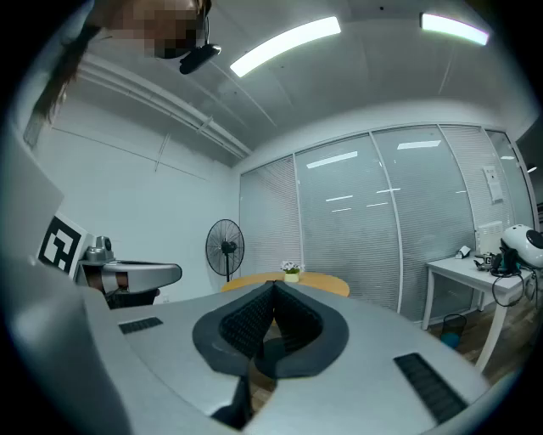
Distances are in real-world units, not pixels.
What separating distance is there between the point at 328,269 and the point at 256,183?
5.368 feet

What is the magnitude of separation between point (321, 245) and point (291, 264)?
53.1 cm

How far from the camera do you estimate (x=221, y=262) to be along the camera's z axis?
5.306 feet

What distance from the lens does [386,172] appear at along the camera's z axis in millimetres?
1121

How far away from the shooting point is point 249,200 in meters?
2.07

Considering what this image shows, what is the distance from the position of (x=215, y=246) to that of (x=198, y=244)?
0.26 meters

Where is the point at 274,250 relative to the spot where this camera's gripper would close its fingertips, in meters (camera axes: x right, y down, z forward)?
(0.013, 0.385, 1.599)

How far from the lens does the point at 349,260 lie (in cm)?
123.1

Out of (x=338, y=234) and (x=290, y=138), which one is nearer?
(x=338, y=234)

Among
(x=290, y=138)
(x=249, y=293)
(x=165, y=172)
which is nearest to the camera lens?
(x=249, y=293)

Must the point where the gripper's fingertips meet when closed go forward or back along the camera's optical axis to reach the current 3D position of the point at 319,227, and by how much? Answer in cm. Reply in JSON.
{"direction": "forward", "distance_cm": 134.6}

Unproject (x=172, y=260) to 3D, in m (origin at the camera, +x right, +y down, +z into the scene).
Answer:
(-1.240, 0.519, 1.282)

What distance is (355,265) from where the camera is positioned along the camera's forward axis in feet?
3.88

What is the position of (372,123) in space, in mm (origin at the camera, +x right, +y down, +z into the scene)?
(1305, -1257, 1220)

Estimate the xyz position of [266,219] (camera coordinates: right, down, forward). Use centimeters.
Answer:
(-10.4, 2.5, 184.0)

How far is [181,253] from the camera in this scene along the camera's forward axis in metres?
1.39

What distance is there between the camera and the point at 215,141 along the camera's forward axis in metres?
1.78

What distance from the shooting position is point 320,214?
147.0 centimetres

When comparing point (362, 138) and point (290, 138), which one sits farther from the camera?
point (290, 138)

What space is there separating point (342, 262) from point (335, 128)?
1763 millimetres

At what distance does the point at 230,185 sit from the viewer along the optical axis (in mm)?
2262

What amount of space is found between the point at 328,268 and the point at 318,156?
1419mm

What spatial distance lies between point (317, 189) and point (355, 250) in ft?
2.72

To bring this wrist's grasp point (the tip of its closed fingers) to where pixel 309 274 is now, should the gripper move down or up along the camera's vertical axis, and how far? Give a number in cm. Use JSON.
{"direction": "down", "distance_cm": 54.1}

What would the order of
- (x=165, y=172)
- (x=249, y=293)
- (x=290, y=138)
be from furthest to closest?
(x=290, y=138) > (x=165, y=172) > (x=249, y=293)

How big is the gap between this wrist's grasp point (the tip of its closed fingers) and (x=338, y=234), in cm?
143.0

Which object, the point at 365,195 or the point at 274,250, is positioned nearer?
the point at 365,195
